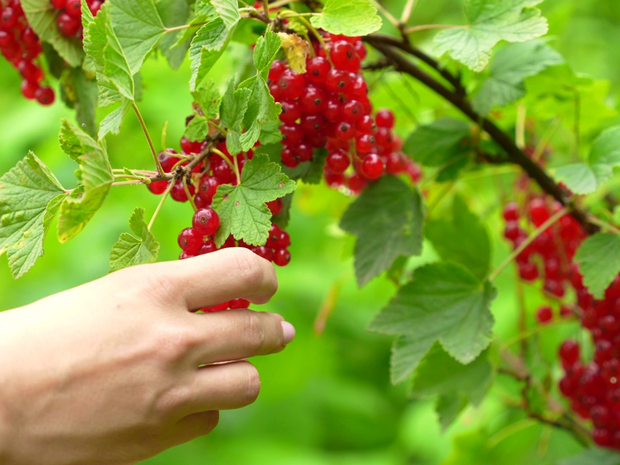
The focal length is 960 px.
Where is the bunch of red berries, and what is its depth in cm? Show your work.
Pixel: (206, 214)
Opposite edges: (170, 149), (246, 306)
Apparent size = √((246 − 170)² + (306 − 149)²) = 174 px
Physical size ≈ 7.1 cm
Depth = focal length × physical size / apparent size = 960 × 7.1 / 174 = 39.2 cm
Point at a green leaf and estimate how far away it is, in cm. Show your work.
Pixel: (437, 318)
Opposite edges: (392, 346), (491, 285)
Apparent size = √((491 − 392)² + (346 − 285)²) = 116 px
Physical size ≈ 5.8 cm
Depth = focal length × physical size / apparent size = 960 × 5.8 / 116 = 48.0 cm
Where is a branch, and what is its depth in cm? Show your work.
Pixel: (487, 125)
Opposite edges: (373, 34), (599, 227)
Apparent size = √((599 − 373)² + (227 − 34)²) = 297 px
Physical size ≈ 15.1 cm
Depth = focal length × physical size / apparent size = 960 × 15.1 / 297 = 48.8 cm
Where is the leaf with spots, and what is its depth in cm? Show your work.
Pixel: (23, 214)
Opposite edges: (13, 276), (38, 159)
Apparent size = √((38 − 13)² + (276 − 159)²) = 120 px
Physical size ≈ 4.8 cm
Depth = focal length × physical size / apparent size = 960 × 4.8 / 120 = 38.4 cm
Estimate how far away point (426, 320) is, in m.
0.48
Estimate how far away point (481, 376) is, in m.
0.51
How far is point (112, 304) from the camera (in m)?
0.35
